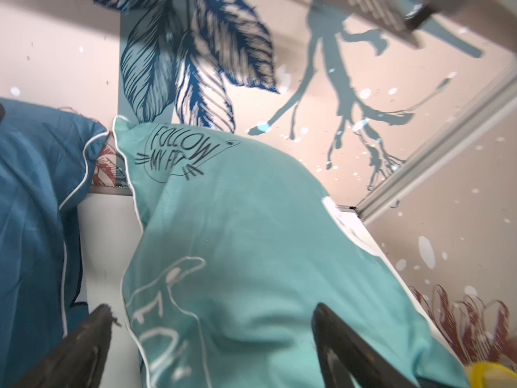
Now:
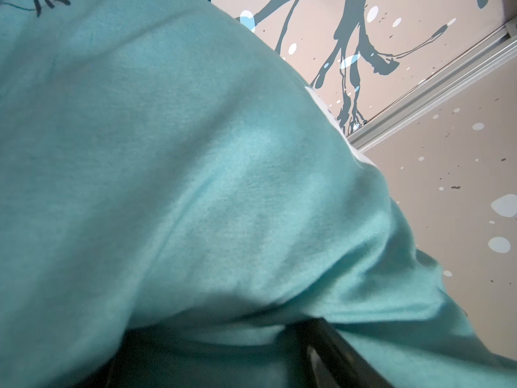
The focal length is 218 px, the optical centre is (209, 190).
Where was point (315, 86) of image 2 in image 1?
[335, 148]
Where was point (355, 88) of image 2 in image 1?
[377, 140]
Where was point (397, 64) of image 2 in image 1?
[412, 114]
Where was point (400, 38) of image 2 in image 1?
[403, 99]
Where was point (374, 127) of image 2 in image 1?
[416, 163]
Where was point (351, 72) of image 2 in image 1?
[365, 130]
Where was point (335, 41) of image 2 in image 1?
[340, 116]
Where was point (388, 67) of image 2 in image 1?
[403, 118]
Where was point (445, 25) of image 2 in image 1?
[447, 78]
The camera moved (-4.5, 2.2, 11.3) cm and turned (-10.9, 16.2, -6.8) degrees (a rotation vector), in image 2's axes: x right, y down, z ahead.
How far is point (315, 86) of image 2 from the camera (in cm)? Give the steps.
Same point in image 1: (335, 148)
Lens distortion: small, but non-square pixels can throw off triangulation
Estimated depth ≈ 39.4 cm
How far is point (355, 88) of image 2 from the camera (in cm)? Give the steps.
Same point in image 1: (377, 140)
Lens distortion: small, but non-square pixels can throw off triangulation
Estimated depth ≈ 41.7 cm
